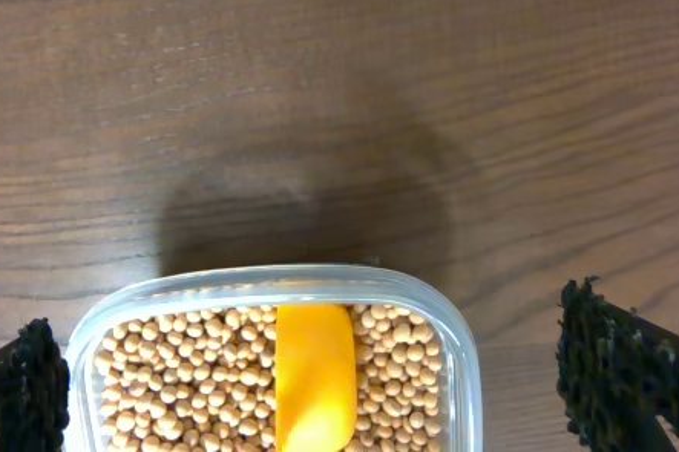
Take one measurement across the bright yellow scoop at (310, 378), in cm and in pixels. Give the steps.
Physical size ≈ 3.0 cm
Endpoints: (276, 378), (354, 378)
Size in the image = 354 − 276 = 78 px
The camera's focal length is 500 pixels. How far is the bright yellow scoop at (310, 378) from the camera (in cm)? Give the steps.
Distance from the camera = focal length × physical size / size in the image = 500 × 3.0 / 78 = 19.2 cm
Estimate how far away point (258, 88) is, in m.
0.241
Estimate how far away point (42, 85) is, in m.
0.243
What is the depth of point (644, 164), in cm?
24.4
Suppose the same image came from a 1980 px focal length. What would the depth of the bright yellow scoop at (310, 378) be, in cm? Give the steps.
Distance from the camera = focal length × physical size / size in the image = 1980 × 3.0 / 78 = 76.2 cm
